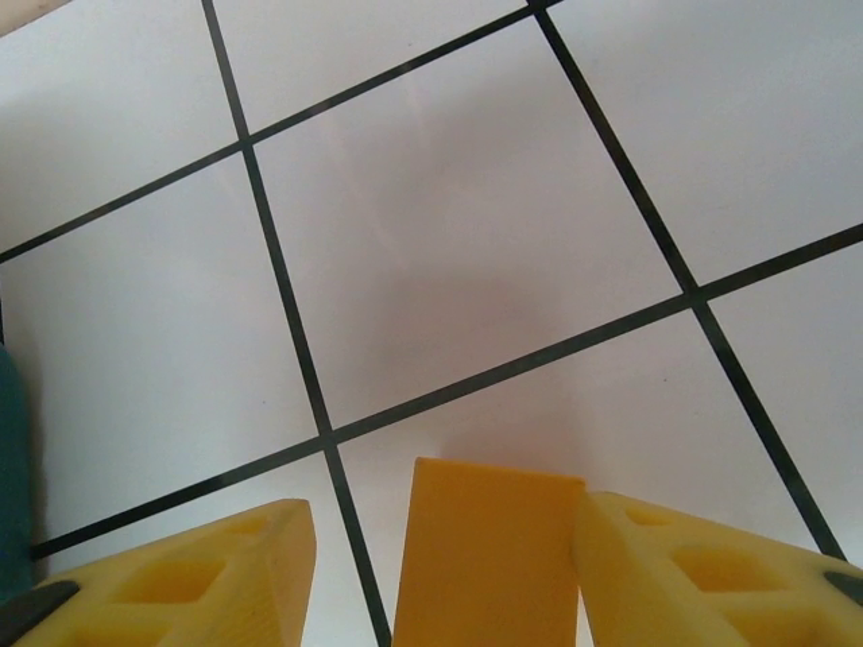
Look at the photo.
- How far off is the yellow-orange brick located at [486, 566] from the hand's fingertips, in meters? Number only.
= 0.014
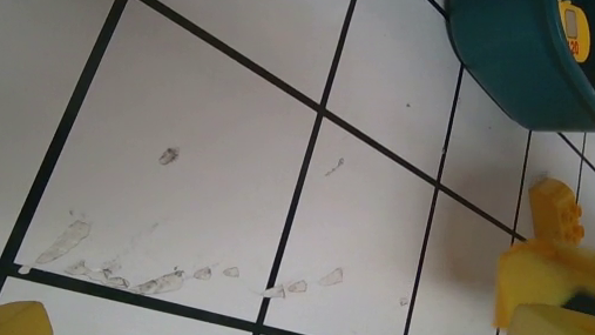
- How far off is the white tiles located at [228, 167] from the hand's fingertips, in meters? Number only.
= 0.098
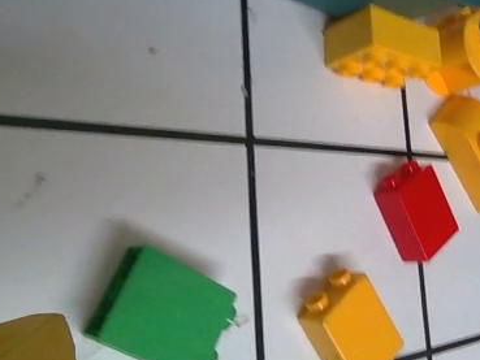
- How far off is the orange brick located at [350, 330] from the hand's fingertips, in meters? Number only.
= 0.121
